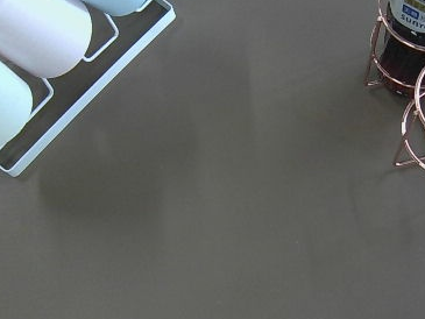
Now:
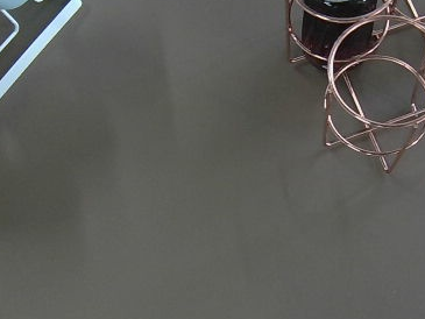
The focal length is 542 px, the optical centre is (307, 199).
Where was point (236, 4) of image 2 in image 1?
[318, 27]
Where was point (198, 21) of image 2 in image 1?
[282, 41]
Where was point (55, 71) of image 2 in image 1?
[147, 76]
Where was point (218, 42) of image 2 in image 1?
[299, 61]
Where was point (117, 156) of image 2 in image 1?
[198, 159]
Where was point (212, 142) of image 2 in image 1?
[287, 153]
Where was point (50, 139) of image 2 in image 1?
[138, 138]
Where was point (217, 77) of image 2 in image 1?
[296, 93]
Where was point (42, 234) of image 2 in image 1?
[124, 225]
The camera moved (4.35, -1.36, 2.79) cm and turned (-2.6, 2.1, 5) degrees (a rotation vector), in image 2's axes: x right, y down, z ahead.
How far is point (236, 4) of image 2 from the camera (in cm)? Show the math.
Same point in image 1: (318, 27)
Lens distortion: small
With the camera's turn undone = (318, 27) rotated by (2.6, -2.1, -5) degrees = (282, 0)
Parallax in x = 282 − 236 = 46 px
Pixels from centre = 282 − 307 = -25 px
Depth = (focal length × move right − pixels from centre × move ahead) ÷ parallax = (542 × 4.35 − (-25) × 2.79) ÷ 46 = (2357.7 − (-69.75)) ÷ 46 = 2427.45 ÷ 46 = 52.8 cm
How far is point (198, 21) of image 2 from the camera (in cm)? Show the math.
Same point in image 1: (282, 41)
Lens distortion: small
With the camera's turn undone = (282, 41) rotated by (2.6, -2.1, -5) degrees = (247, 17)
Parallax in x = 247 − 198 = 49 px
Pixels from centre = 247 − 307 = -60 px
Depth = (focal length × move right − pixels from centre × move ahead) ÷ parallax = (542 × 4.35 − (-60) × 2.79) ÷ 49 = (2357.7 − (-167.4)) ÷ 49 = 2525.1 ÷ 49 = 51.5 cm
